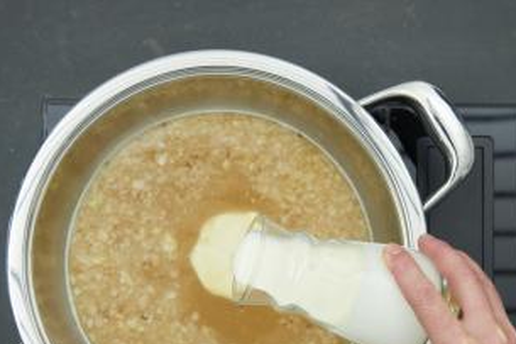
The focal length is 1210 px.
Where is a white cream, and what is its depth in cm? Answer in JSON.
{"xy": [312, 280], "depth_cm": 77.5}
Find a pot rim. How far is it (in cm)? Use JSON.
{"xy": [34, 199], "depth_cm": 83.7}
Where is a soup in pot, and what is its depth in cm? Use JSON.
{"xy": [163, 278], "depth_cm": 91.2}
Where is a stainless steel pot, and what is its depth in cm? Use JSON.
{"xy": [53, 305], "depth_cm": 88.6}
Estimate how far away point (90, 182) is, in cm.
91.4
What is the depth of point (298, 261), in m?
0.775
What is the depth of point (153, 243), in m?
0.915
